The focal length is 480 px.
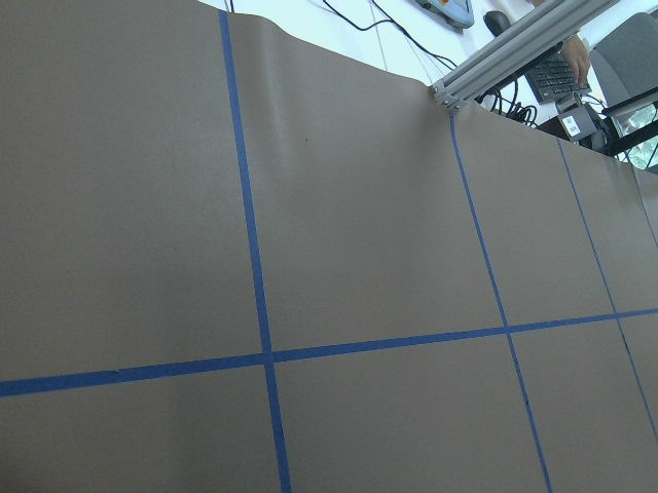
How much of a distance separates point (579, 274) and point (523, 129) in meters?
0.302

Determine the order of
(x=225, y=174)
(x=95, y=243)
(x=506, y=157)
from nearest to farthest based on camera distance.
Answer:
(x=95, y=243)
(x=225, y=174)
(x=506, y=157)

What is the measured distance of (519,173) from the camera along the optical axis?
87.6 centimetres

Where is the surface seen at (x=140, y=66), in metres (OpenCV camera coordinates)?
(-0.182, -0.176, 0.460)

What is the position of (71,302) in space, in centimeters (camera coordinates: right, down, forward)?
(-19.3, 4.0, 35.7)

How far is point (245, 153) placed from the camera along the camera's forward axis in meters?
0.502

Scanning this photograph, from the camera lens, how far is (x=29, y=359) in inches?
12.95

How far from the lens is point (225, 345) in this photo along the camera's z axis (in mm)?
421

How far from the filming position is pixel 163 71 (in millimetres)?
474

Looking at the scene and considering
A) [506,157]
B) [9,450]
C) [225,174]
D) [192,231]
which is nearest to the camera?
[9,450]

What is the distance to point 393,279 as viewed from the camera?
0.579 meters

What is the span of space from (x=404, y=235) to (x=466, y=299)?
13.0 cm

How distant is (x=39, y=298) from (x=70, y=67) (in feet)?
0.683

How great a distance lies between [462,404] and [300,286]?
259 mm

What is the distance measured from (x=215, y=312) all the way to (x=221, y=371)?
0.168ft

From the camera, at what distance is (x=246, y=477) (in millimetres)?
394

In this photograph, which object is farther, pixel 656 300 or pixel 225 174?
pixel 656 300

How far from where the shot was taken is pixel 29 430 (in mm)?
316

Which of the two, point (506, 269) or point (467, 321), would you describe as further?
point (506, 269)

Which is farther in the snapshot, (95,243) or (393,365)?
(393,365)

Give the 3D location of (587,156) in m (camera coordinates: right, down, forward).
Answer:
(0.605, -0.216, 1.116)

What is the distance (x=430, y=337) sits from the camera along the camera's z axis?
585mm

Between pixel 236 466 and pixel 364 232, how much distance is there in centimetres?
29.4
